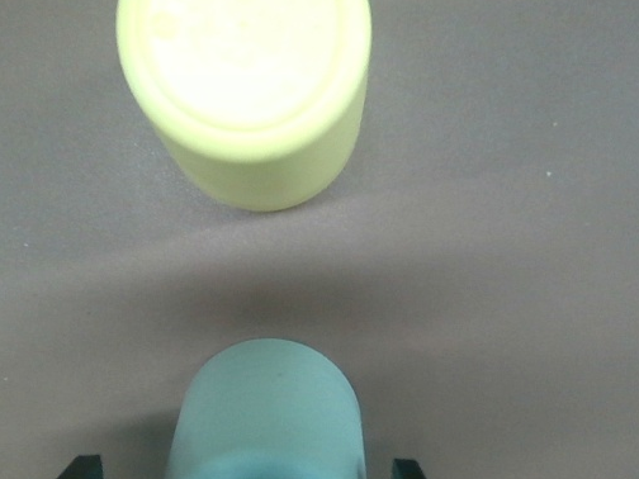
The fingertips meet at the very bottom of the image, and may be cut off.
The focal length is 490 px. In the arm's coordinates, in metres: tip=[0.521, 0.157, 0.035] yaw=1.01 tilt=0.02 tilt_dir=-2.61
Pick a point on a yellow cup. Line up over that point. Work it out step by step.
Yellow cup: at (246, 75)
Spot straight below the gripper: (252, 470)
Gap right in the image ≈ 0.005 m
Gap up in the image ≈ 0.112 m
Image right, in the arm's axes = (cos(yaw), sin(yaw)) = (cos(1.01), sin(1.01)) = (0.532, 0.847)
Image up, in the arm's axes = (-sin(yaw), cos(yaw)) = (-0.847, 0.532)
Move = gap right · image right + gap up · image up = 0.005 · (0.532, 0.847) + 0.112 · (-0.847, 0.532) = (-0.092, 0.064) m
Goal = tip + move = (0.521, 0.157) + (-0.092, 0.064) = (0.429, 0.221) m
Length of the move = √((-0.092)² + 0.064²) = 0.112 m
Already lined up (within 0.02 m)? 0.112 ≥ 0.02, so no
